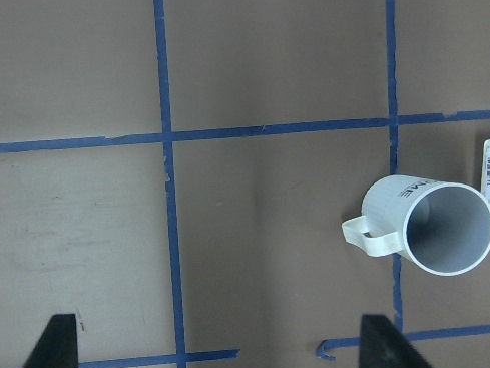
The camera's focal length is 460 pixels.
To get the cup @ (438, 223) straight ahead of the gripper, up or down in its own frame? down
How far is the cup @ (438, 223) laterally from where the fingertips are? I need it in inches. right by 9.7 inches
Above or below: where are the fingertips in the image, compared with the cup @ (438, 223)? below
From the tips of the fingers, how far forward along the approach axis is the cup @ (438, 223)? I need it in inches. 12.1 inches
